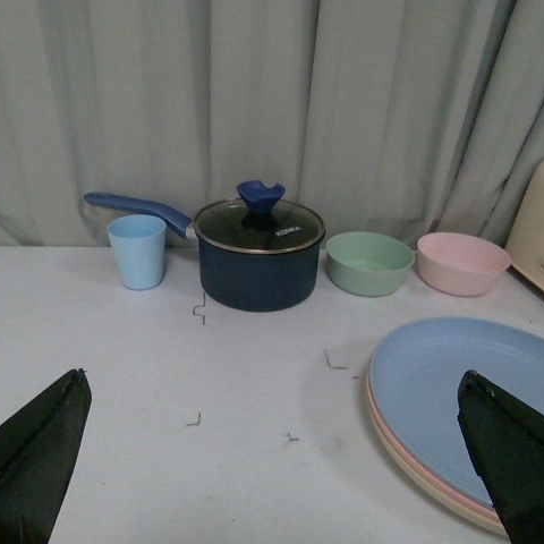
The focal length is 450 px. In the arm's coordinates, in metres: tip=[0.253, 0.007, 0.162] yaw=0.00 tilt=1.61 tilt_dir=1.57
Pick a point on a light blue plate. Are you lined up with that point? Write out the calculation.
Light blue plate: at (421, 362)
Spot straight below the gripper: below the picture
Error right in the picture ≈ 0.202 m
Error up in the picture ≈ 0.290 m
Picture right, in the arm's axes = (cos(yaw), sin(yaw)) = (cos(0.00), sin(0.00)) = (1.000, 0.000)
Picture up, in the arm's axes = (-sin(yaw), cos(yaw)) = (0.000, 1.000)
Move = error right × picture right + error up × picture up = 0.202 × (1.000, 0.000) + 0.290 × (0.000, 1.000) = (0.202, 0.290) m
Goal = tip + move = (0.253, 0.007) + (0.202, 0.290) = (0.455, 0.297) m
Length of the move = √(0.202² + 0.290²) = 0.353 m
Lined up (within 0.02 m)? 0.353 ≥ 0.02, so no
